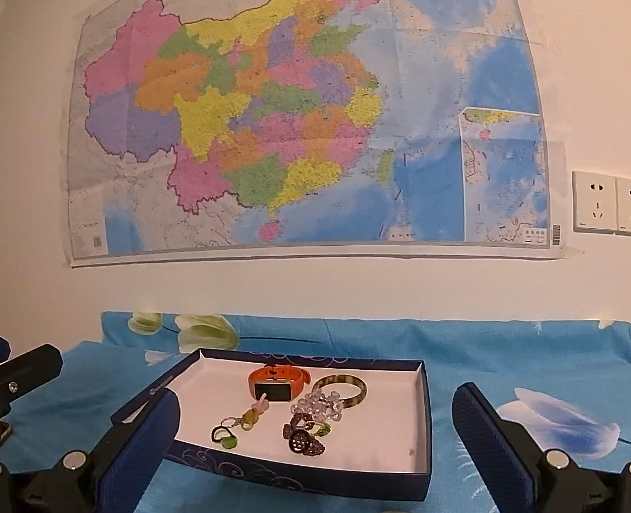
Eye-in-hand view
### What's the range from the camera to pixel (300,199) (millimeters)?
About 475 mm.

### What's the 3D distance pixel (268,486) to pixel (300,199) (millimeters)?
About 367 mm.

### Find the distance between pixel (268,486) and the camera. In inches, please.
About 8.6 in.

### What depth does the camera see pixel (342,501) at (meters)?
About 0.200 m.

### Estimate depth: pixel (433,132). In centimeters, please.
About 41.7 cm.

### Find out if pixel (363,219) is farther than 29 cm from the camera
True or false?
True.

